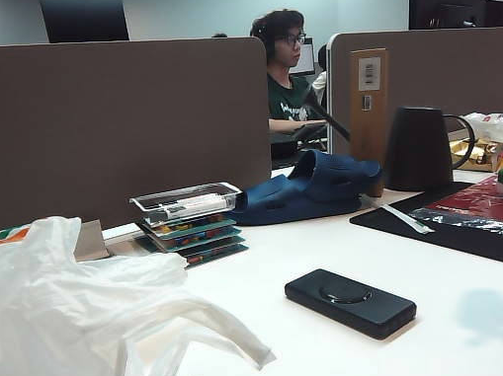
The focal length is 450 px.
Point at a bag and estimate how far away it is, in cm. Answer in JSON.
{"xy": [40, 351], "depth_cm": 25.8}
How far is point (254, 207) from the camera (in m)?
0.834
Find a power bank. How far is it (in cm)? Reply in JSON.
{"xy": [368, 309], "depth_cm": 48.1}
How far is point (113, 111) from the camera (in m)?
0.783
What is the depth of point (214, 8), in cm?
470.8
